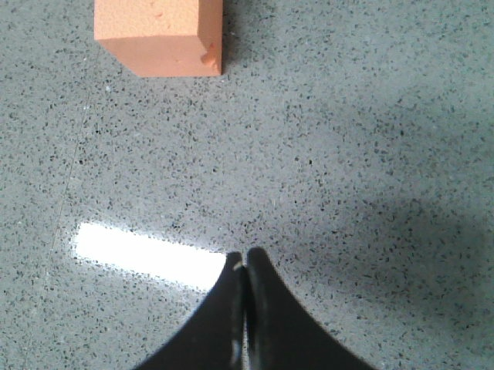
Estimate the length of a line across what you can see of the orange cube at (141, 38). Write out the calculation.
True size ≈ 8.0 cm
Edges: (95, 38), (221, 38)
Apparent size = 221 - 95 = 126 px
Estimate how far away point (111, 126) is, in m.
0.27
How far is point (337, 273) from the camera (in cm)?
24.0
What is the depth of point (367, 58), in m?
0.25
